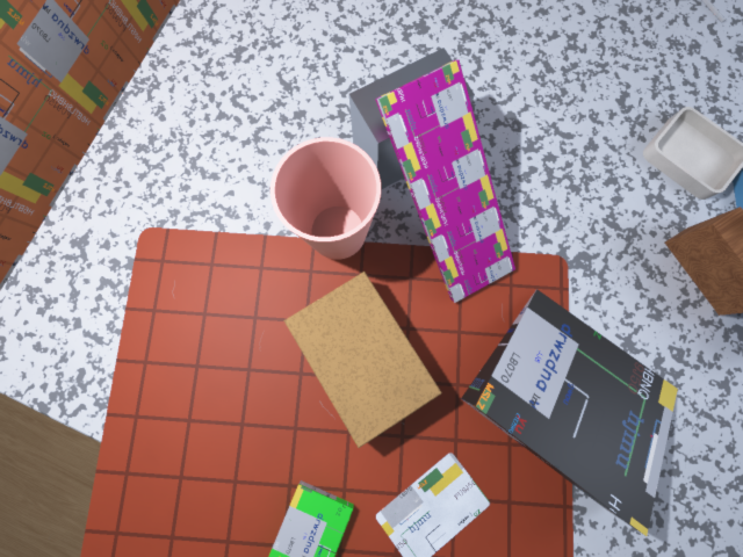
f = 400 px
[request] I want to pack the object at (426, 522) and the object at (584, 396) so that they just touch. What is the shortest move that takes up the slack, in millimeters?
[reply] 43
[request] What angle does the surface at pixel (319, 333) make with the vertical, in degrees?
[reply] 90
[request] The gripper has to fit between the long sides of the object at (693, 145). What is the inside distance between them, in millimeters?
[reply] 57
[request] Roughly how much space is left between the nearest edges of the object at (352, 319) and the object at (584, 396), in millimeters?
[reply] 26
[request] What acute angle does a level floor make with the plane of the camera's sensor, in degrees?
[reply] 10
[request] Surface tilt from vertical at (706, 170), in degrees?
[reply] 90
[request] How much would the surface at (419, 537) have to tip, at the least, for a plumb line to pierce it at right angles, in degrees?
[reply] 0
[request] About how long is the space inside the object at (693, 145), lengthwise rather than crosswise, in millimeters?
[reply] 73
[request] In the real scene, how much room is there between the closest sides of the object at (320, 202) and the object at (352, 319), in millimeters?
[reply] 23
